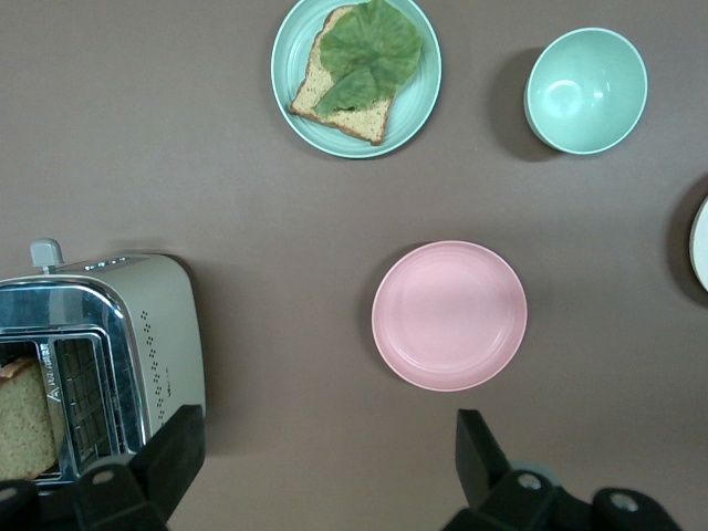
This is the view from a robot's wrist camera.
Question: How far do the arm's fingertips sit from the blue plate at (414, 102)? No need to be exact.
Answer: Roughly 445 mm

Question: How far do the arm's fingertips sit from the pink plate at (448, 315)? No need to be exact.
Answer: Roughly 425 mm

